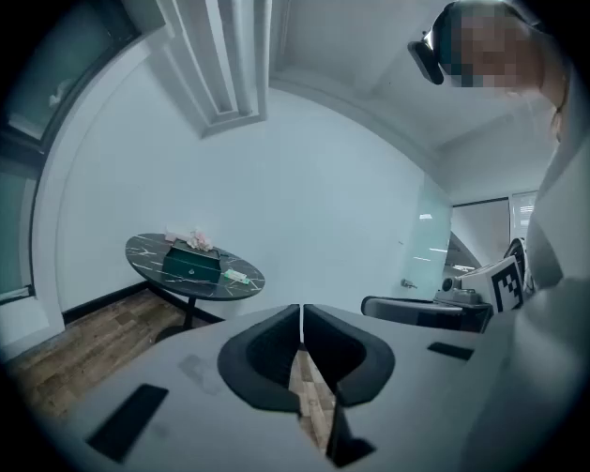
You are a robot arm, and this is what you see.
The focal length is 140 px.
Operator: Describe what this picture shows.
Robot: A wide-angle view past a gripper with dark-lined jaws shows a round, dark marble-patterned table with a few items on it by a pale wall, and a person wearing a headset at the upper right.
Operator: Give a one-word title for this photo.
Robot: Room
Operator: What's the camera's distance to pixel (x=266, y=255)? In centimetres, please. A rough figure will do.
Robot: 117
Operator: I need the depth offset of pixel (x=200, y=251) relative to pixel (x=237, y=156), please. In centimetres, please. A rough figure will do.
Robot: -50
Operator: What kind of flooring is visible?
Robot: Brown wood-look planks
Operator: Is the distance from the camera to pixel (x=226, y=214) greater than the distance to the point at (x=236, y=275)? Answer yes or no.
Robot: Yes.
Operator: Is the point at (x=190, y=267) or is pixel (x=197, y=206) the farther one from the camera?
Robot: pixel (x=197, y=206)
